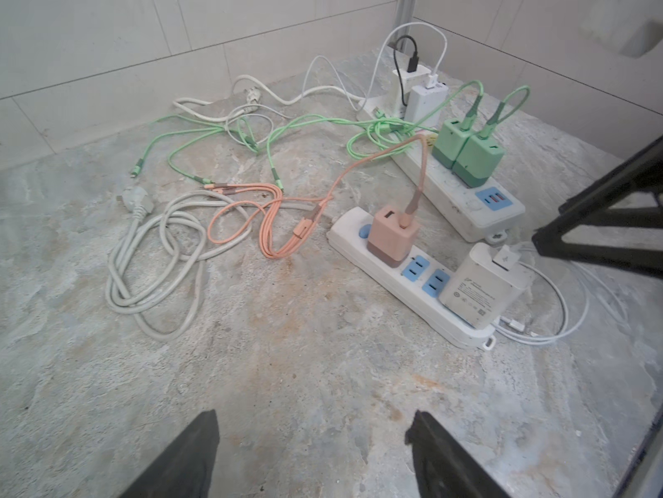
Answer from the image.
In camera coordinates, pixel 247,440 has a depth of 21.7 centimetres.
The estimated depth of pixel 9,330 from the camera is 25.3 centimetres.
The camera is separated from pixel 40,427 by 21.0 centimetres.
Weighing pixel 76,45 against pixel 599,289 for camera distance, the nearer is pixel 599,289.
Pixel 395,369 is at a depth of 25.8 centimetres.
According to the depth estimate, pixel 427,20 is 68.7 centimetres from the camera.
